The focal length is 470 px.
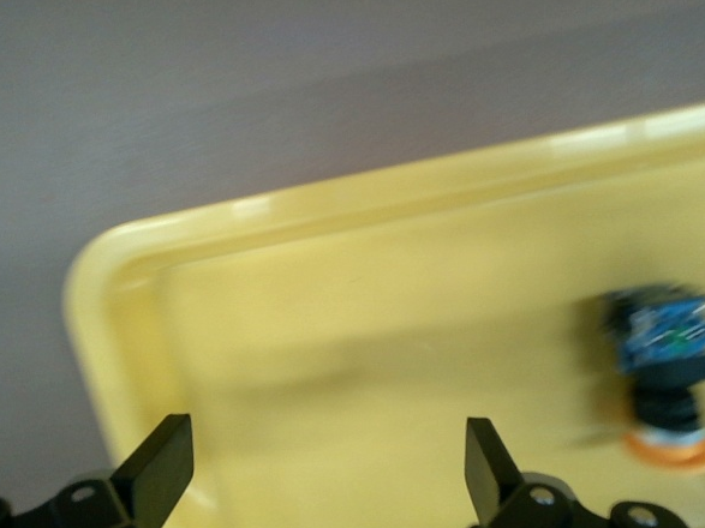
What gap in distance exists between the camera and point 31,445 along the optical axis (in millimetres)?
235

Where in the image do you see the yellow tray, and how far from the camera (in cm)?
[338,197], 18.3 cm

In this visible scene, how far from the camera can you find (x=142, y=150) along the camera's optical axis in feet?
0.683

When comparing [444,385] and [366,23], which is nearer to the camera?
[366,23]

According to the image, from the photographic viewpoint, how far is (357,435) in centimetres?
23.2

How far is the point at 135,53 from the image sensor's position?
0.201 metres

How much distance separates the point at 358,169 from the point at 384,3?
2.81 inches

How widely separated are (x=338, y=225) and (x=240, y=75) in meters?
0.078

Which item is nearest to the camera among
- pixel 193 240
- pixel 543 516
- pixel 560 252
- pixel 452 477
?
pixel 543 516

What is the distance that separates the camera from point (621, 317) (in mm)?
202

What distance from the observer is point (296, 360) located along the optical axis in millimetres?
225

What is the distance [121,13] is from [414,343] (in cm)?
19.6

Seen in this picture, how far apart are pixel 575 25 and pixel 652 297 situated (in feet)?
0.409

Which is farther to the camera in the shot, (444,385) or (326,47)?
(444,385)

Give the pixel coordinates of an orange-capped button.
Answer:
[662, 371]

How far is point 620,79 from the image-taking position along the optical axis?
20.1 cm

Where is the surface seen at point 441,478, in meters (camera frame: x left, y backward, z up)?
(-0.046, -0.237, -0.110)

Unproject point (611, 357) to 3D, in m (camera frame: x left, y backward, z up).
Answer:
(-0.128, -0.225, -0.046)

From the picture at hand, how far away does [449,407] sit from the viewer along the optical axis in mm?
230
